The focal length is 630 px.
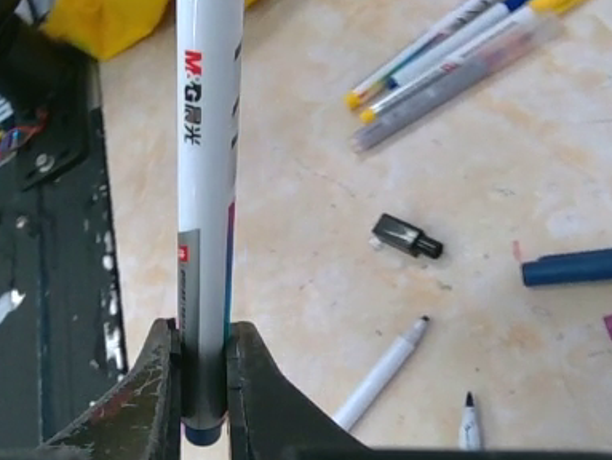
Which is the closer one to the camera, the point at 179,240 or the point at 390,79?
the point at 179,240

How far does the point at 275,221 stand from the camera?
36.2cm

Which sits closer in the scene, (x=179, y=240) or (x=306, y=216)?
(x=179, y=240)

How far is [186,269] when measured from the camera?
0.376 ft

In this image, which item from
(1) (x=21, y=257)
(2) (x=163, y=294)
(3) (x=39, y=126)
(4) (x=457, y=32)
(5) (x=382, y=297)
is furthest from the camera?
(3) (x=39, y=126)

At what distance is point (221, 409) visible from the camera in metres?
0.090

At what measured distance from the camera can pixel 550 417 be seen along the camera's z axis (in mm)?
260

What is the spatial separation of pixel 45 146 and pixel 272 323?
26.6cm

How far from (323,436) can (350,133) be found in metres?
0.296

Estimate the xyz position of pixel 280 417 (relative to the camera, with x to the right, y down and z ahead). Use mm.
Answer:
(-4, 26, 87)

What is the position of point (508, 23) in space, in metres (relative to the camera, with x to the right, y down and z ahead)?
(0.103, -0.106, 0.337)

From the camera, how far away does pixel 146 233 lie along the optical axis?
1.327 ft

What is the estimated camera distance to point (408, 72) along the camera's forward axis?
13.97 inches

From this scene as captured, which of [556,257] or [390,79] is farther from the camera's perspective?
[390,79]

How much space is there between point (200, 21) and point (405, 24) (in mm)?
311

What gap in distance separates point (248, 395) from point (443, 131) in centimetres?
26.7

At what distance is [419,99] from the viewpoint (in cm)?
34.2

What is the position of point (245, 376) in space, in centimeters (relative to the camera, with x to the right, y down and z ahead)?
(-1.0, 2.4, 10.4)

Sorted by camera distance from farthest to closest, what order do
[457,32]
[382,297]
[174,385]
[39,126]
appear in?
1. [39,126]
2. [457,32]
3. [382,297]
4. [174,385]

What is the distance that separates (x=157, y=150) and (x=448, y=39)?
0.669 ft

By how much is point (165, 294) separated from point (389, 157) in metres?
0.154

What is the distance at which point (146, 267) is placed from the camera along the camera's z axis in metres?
0.392

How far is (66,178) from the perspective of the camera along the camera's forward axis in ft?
1.521
